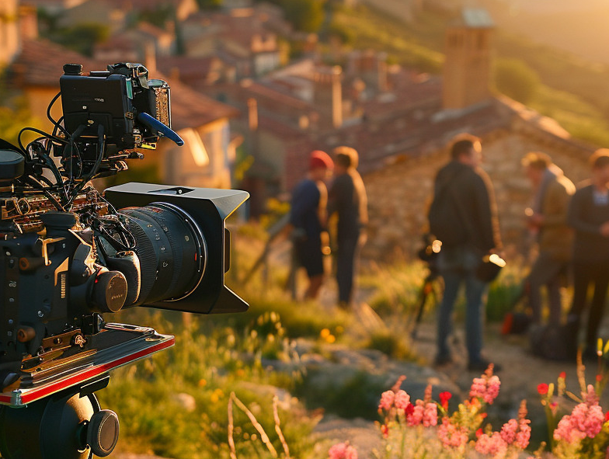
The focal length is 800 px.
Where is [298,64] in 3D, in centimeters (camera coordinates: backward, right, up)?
(-5885, -42, 1220)

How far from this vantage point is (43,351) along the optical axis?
81.8 inches

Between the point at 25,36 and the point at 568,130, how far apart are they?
30.6 metres

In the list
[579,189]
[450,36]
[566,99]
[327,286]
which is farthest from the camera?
[566,99]

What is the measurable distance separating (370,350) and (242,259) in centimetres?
486

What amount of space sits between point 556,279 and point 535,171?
3.36 feet

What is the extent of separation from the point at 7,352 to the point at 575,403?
410 cm

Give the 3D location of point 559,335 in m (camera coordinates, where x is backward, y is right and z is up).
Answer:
(-7.03, 2.25, -0.94)

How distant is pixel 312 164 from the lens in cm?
802

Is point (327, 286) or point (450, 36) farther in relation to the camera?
point (450, 36)

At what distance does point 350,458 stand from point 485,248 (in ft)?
12.0

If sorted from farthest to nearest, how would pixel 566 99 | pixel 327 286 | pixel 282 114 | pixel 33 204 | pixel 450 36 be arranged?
pixel 566 99
pixel 282 114
pixel 450 36
pixel 327 286
pixel 33 204

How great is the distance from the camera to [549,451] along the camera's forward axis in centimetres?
412

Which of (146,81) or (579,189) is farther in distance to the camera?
(579,189)

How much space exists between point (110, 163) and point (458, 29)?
19.4 meters

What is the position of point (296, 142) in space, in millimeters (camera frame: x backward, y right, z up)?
(-34598, -345, 3762)

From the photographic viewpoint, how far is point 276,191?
40.9 m

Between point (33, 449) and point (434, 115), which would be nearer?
point (33, 449)

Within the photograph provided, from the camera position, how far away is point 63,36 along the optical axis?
6121 centimetres

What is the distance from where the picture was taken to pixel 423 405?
2980 mm

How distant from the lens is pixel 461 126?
18.8 metres

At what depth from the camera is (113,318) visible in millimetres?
3920

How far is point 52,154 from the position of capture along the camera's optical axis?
235cm
